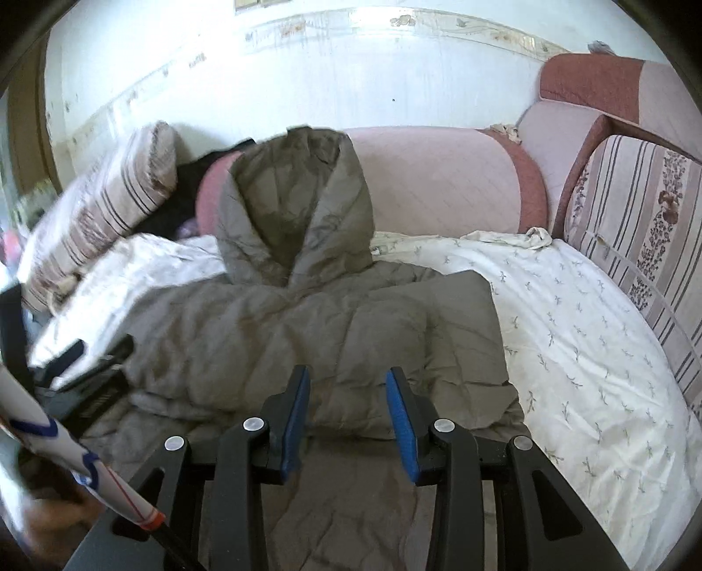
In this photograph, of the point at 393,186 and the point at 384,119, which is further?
the point at 384,119

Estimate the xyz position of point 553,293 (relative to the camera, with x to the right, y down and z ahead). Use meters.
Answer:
(0.334, -0.015, 0.343)

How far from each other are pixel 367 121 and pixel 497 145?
0.361 metres

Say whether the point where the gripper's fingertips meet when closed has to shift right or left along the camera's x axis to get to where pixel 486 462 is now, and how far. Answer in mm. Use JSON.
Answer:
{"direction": "right", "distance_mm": 39}

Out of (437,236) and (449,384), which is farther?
(437,236)

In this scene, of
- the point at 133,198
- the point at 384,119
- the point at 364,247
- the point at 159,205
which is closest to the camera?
the point at 364,247

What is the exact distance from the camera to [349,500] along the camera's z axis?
0.527 ft

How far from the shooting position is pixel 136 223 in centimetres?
53.4

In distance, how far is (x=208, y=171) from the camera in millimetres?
563

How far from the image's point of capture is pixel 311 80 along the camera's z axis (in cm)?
54.9

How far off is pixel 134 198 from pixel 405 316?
2.214 ft

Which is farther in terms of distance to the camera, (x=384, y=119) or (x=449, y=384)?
(x=384, y=119)

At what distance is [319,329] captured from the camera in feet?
0.874

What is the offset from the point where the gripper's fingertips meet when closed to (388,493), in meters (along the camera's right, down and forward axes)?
(0.029, 0.104, 0.032)

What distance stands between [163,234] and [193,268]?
0.198 m

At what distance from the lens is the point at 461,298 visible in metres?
0.276

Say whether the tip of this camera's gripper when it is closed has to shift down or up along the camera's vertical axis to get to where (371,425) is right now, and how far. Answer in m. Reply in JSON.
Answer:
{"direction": "down", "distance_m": 0.062}

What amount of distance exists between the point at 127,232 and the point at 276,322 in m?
0.618

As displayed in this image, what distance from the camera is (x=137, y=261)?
0.516 m

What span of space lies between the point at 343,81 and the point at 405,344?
71.7 cm

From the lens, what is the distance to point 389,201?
48.0cm

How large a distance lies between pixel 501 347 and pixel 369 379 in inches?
5.56

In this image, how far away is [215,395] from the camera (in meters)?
0.217

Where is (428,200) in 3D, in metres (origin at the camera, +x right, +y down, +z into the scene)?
(0.155, -0.195, 0.475)

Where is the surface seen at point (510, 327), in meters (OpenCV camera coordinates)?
(0.211, 0.033, 0.303)

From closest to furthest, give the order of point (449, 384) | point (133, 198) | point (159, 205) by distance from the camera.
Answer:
point (449, 384) < point (133, 198) < point (159, 205)

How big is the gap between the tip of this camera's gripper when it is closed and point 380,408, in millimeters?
91
